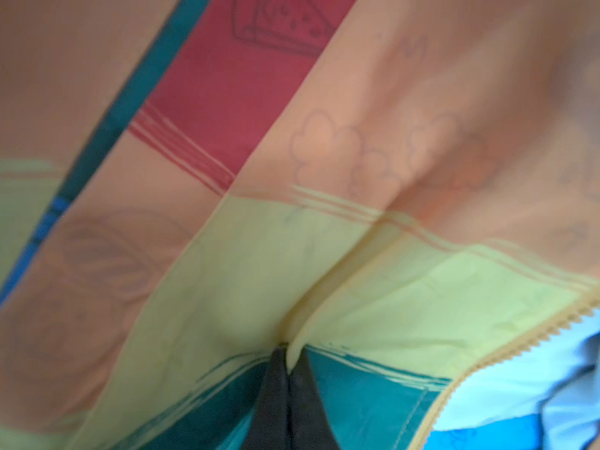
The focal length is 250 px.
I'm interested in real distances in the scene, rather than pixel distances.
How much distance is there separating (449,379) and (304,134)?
0.377ft

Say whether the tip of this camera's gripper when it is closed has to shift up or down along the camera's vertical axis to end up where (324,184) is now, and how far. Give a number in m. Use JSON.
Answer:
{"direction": "up", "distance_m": 0.061}

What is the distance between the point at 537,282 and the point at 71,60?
14.8 cm

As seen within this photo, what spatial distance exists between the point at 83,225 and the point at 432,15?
0.107 metres

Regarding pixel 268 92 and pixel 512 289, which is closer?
pixel 268 92

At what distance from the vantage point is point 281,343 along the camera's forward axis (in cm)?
9.6

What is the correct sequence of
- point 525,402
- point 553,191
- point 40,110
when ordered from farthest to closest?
point 525,402 → point 553,191 → point 40,110

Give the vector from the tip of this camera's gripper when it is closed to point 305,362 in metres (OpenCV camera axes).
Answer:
(0.010, -0.008, -0.012)

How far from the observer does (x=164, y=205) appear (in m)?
0.070

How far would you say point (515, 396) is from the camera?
12.6 centimetres

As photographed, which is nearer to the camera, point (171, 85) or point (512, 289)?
point (171, 85)

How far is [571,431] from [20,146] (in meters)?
0.233

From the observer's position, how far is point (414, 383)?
0.376ft

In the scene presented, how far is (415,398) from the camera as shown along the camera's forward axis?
0.378 feet

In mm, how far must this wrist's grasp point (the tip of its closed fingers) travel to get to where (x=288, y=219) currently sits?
53

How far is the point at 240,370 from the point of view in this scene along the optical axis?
0.309 ft

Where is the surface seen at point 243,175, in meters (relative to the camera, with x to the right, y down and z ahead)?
(-0.016, -0.013, 0.072)

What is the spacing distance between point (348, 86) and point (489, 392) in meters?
0.138

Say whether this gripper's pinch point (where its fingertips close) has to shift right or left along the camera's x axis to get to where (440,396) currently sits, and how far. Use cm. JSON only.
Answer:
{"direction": "right", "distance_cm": 6.8}

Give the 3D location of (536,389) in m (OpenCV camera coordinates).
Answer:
(0.107, 0.070, 0.125)

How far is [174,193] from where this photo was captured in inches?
2.72

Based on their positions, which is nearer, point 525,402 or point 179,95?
point 179,95

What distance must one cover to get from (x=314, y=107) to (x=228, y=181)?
30 mm

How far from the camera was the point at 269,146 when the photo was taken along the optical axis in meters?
0.069

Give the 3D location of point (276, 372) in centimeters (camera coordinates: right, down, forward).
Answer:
(-0.7, 4.0, 7.4)

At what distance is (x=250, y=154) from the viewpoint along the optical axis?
69 millimetres

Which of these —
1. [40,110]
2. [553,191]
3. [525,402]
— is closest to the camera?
[40,110]
